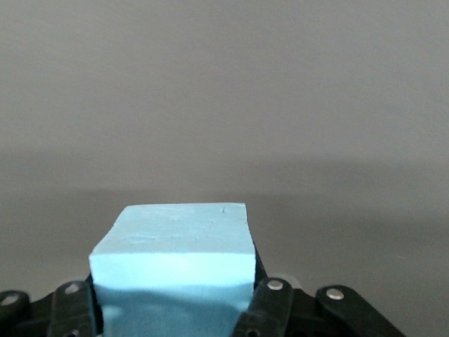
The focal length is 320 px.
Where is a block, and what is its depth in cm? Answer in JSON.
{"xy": [173, 266], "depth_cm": 10.8}
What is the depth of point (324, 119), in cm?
28.8
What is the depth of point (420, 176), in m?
0.30
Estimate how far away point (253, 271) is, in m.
0.11
